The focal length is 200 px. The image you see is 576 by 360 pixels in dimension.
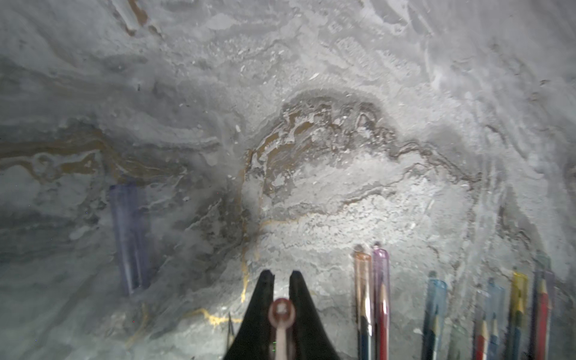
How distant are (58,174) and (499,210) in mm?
327

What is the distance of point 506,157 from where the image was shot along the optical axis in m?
0.203

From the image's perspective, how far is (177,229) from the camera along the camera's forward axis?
0.330 feet

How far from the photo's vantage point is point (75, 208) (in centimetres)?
8.7

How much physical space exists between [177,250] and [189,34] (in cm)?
10.3

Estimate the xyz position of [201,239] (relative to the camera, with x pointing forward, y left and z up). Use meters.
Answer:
(0.104, 0.043, -0.033)

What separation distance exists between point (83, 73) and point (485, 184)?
11.90 inches

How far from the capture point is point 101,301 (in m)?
0.090

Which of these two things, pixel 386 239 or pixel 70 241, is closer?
pixel 70 241

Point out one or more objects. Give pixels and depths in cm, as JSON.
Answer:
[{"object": "loose purple cap", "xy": [128, 237], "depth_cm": 9.4}, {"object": "pink cap", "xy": [282, 311], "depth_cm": 7.0}]

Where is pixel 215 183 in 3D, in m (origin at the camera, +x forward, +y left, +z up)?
(0.107, 0.036, -0.007)

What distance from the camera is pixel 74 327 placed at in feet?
0.283

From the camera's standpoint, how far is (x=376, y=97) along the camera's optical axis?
0.147 m

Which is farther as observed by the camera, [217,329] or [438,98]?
[438,98]

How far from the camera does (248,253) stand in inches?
4.42

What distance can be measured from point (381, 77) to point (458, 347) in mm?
219

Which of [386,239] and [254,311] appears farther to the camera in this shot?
[386,239]

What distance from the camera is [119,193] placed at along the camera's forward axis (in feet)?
0.305
